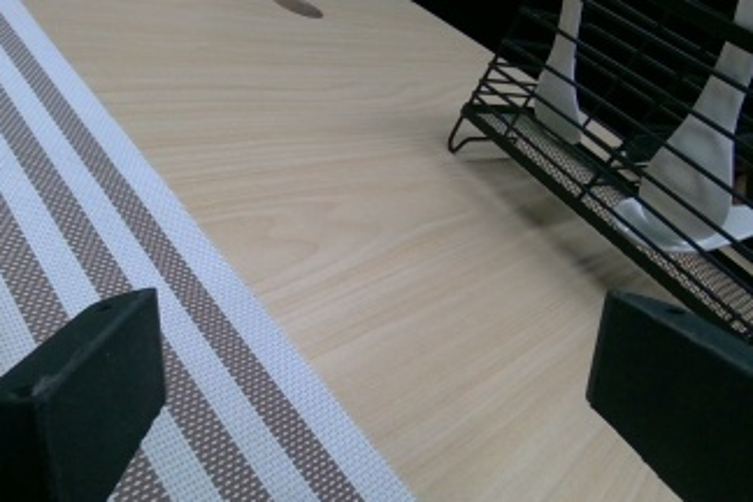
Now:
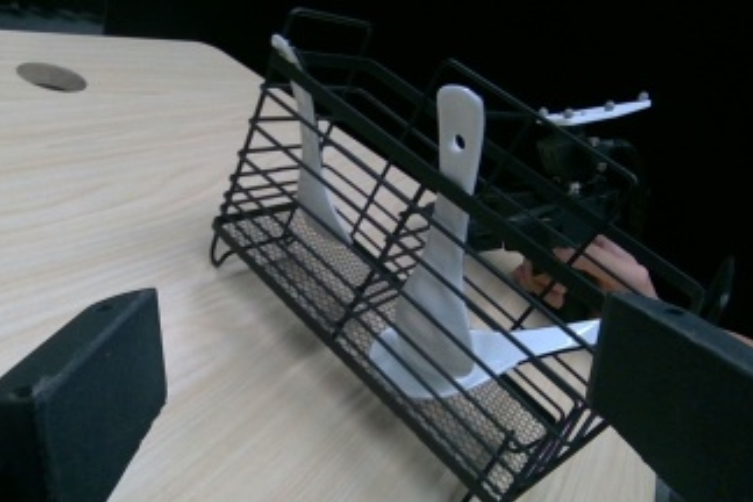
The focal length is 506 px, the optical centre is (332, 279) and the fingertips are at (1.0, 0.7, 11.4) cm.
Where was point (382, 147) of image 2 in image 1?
[663, 7]
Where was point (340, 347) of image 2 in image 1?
[584, 207]
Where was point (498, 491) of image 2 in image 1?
[750, 328]
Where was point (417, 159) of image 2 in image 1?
[706, 12]
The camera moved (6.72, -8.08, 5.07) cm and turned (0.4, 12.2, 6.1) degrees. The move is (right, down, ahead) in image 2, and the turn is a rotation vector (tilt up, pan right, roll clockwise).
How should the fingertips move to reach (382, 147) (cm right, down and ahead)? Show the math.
In image 1: (663, 7)
Lens distortion: small
Corrected for the turn = (663, 7) rotated by (-0.4, -12.2, -6.1) degrees = (499, 13)
Shift in y = 13 - 147 = -134 px
Pixels from centre = 13 - 279 = -266 px
Depth = (focal length × move down - pixels from centre × move ahead) / shift = (506 × (-8.08) - (-266) × 5.07) / (-134) = (-4088.48 - (-1348.62)) / (-134) = -2739.86 / (-134) = 20.4 cm
Right of the camera = (x - centre x) × depth / focal length = (382 - 332) × 20.4 / 506 = 2.0 cm
Down from the camera = (y - centre y) × depth / focal length = (147 - 279) × 20.4 / 506 = -5.3 cm
Offset = (right, down, depth) - fingertips = (2.0, -5.3, 20.4) - (1.0, 0.7, 11.4) = (1.0, -6.0, 9.0) cm
Is that point where the fingertips would close? no
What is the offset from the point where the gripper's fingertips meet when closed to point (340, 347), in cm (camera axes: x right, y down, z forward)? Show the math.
In image 1: (584, 207)
Lens distortion: small
Corrected for the turn = (584, 207) rotated by (-0.4, -12.2, -6.1) degrees = (453, 197)
Shift in y = 197 - 347 = -150 px
Pixels from centre = 197 - 279 = -82 px
Depth = (focal length × move down - pixels from centre × move ahead) / shift = (506 × (-8.08) - (-82) × 5.07) / (-150) = (-4088.48 - (-415.74)) / (-150) = -3672.74 / (-150) = 24.5 cm
Right of the camera = (x - centre x) × depth / focal length = (340 - 332) × 24.5 / 506 = 0.4 cm
Down from the camera = (y - centre y) × depth / focal length = (347 - 279) × 24.5 / 506 = 3.3 cm
Offset = (right, down, depth) - fingertips = (0.4, 3.3, 24.5) - (1.0, 0.7, 11.4) = (-0.6, 2.6, 13.1) cm
Is that point where the fingertips would close? no
